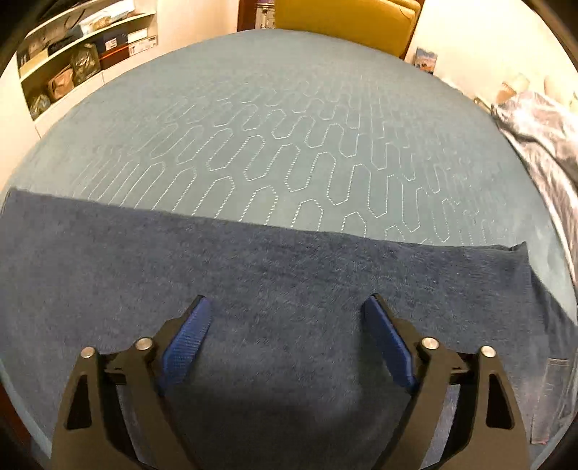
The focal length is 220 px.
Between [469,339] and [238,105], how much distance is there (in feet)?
1.08

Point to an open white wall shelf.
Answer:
(72, 61)

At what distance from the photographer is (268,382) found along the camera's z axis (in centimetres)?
9.2

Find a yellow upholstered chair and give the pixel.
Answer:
(343, 21)

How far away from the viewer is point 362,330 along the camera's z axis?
0.359 feet

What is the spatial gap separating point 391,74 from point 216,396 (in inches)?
31.08

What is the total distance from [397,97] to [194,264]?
0.48 metres

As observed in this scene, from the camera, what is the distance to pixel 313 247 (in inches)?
5.21

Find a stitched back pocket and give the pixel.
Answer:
(556, 390)

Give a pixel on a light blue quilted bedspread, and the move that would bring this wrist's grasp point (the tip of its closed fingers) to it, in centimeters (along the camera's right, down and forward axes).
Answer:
[289,126], offset (-0.3, -15.7, 8.9)

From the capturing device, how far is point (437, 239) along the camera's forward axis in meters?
0.17

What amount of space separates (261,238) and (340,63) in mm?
574

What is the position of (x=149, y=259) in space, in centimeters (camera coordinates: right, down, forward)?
(-8.4, 1.2, 11.3)

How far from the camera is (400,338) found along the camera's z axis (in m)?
0.07

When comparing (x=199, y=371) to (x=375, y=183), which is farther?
(x=375, y=183)

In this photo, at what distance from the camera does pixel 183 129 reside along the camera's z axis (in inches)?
7.72

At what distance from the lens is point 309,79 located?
31.7 centimetres

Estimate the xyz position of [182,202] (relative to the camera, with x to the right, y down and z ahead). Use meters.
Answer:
(-0.078, -0.027, 0.147)

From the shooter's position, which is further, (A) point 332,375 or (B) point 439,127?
(B) point 439,127

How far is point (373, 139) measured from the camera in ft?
0.76

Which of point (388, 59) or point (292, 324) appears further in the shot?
point (388, 59)
